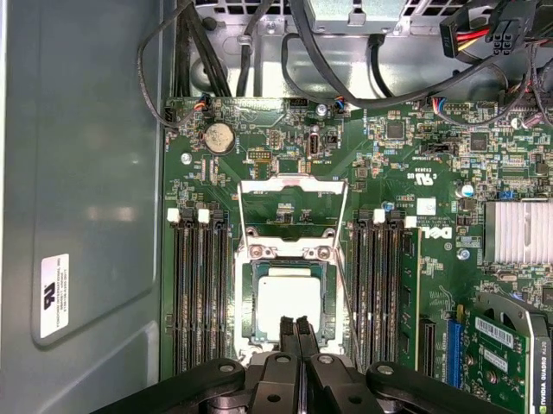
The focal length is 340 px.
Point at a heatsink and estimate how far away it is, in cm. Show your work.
Location: (519, 228)
Opposite edges: (518, 203), (518, 263)
Size in pixels = 263 - 203 = 60 px
Actual size ≈ 4.1 cm
Depth = focal length · actual size / size in pixels = 340 · 4.1 / 60 = 23.2 cm
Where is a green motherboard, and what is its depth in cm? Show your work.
Location: (408, 215)
Opposite edges: (164, 246), (546, 260)
Size in pixels = √((546 - 164)² + (260 - 246)²) = 382 px
Actual size ≈ 26.6 cm
Depth = focal length · actual size / size in pixels = 340 · 26.6 / 382 = 23.7 cm
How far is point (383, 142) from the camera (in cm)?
24.3
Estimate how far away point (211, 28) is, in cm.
26.2
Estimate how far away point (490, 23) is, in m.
0.188
